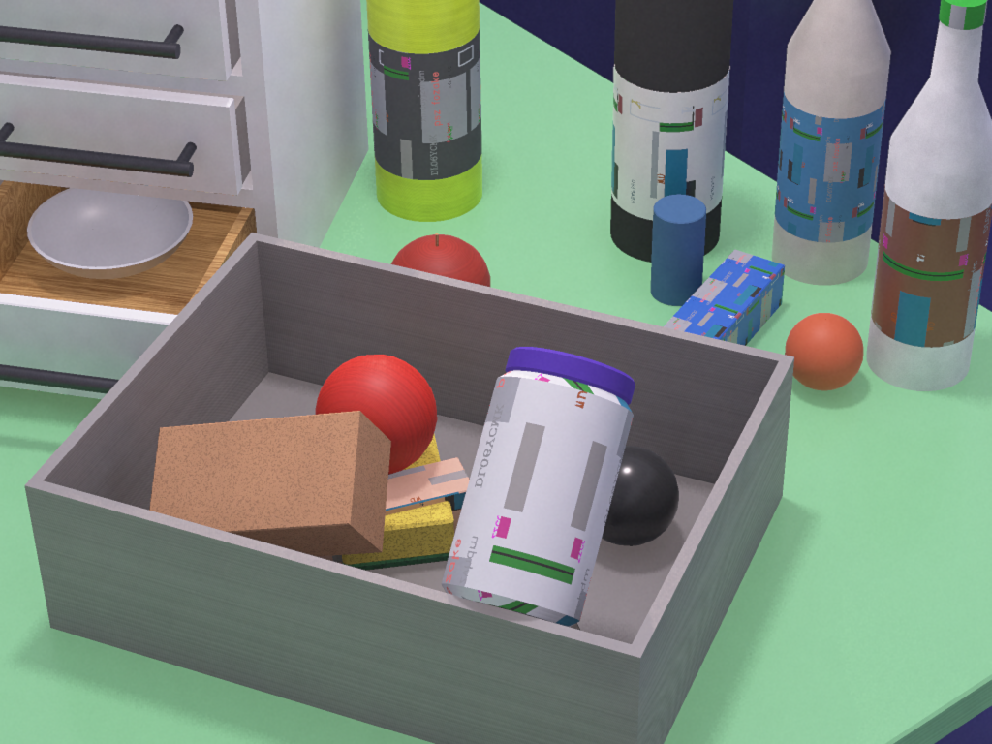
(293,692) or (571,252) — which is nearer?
(293,692)

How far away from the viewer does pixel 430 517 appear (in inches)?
57.46

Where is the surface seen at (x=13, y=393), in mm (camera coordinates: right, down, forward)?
(-354, 16, 1633)

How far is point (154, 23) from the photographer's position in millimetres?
1559

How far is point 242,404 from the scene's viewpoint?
1615 mm

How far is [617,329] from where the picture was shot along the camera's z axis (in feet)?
4.898

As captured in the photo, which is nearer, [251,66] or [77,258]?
[251,66]

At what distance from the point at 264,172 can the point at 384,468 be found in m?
0.314

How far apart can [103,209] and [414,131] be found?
25.6cm

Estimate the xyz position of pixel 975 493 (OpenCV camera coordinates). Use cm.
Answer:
(33.0, 8.4, 153.1)

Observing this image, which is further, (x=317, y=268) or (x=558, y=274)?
(x=558, y=274)

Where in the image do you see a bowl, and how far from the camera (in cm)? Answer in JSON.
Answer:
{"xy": [108, 232], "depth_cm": 176.0}

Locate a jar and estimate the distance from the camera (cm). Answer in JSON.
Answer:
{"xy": [542, 485], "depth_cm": 127.0}

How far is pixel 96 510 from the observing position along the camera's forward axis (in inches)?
53.16

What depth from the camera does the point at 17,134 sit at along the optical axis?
5.392 feet

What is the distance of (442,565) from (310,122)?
0.412 metres

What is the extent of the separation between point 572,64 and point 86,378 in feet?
2.128

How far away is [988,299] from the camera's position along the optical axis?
281.4 centimetres

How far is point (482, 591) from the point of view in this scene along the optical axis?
1263 millimetres
